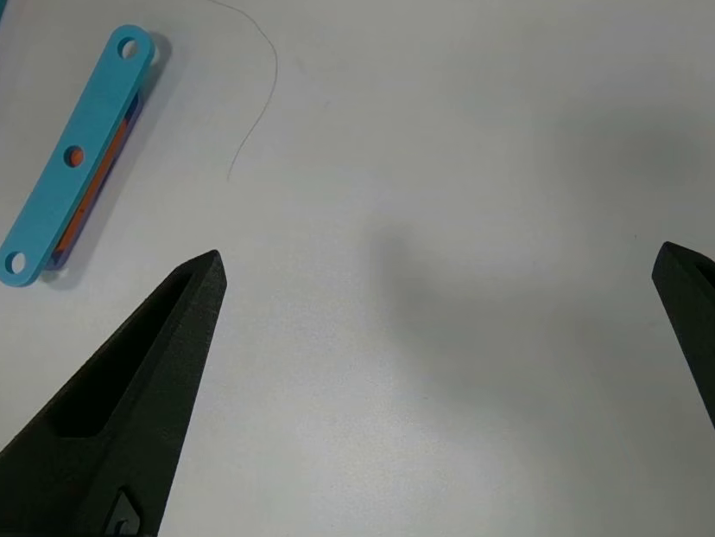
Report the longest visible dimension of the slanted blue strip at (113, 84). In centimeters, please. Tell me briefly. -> 11.8 centimetres, roughly.
